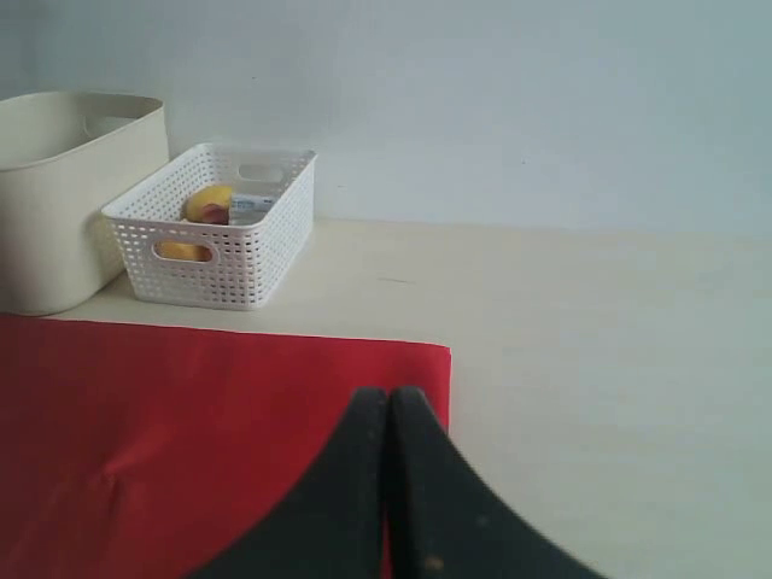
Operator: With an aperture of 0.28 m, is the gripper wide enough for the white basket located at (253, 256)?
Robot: Yes
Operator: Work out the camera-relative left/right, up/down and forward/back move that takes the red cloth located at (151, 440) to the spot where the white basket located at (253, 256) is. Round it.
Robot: 0.04 m to the right, then 0.12 m up, then 0.12 m forward
